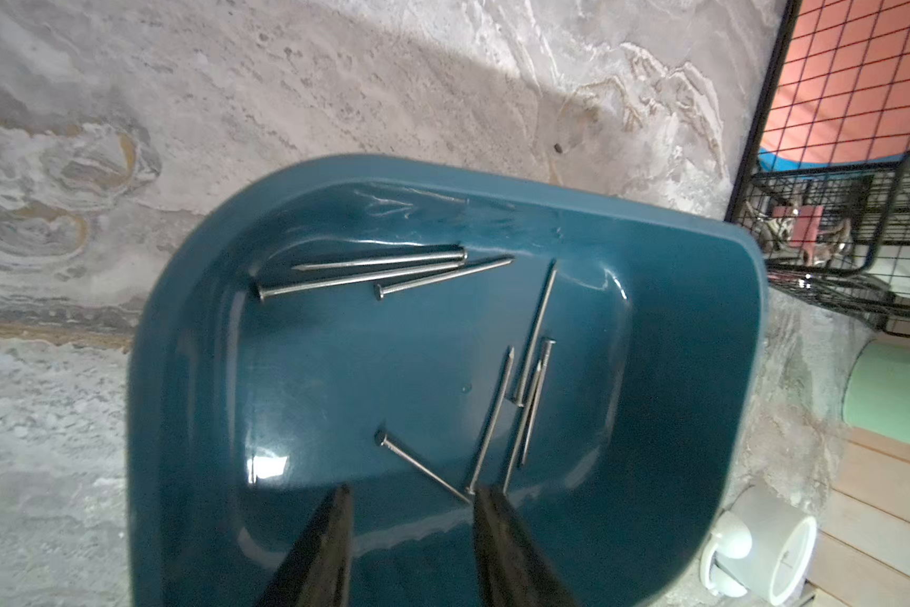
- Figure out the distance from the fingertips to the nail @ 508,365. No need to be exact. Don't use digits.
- One hundred one millimetres.
